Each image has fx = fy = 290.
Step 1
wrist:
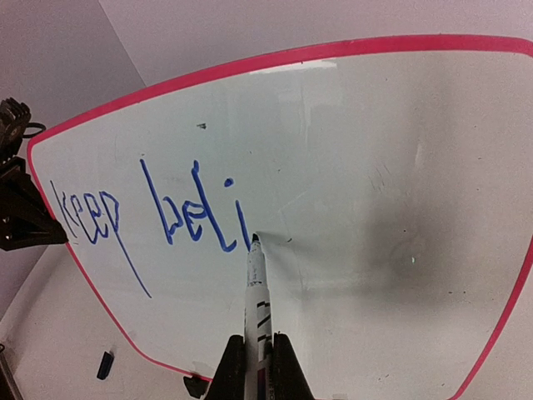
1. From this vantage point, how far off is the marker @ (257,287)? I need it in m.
approximately 0.114 m
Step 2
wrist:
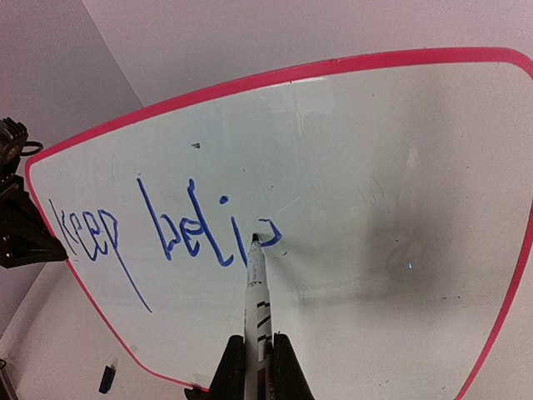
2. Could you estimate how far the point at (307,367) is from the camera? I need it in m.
approximately 0.201 m
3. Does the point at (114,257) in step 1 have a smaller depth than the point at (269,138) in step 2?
nope
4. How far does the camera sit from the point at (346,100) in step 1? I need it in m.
approximately 0.119 m
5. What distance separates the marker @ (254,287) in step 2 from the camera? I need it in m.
approximately 0.115 m
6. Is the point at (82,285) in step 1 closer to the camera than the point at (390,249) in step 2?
nope
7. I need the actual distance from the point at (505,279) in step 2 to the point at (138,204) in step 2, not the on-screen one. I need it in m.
approximately 0.245 m
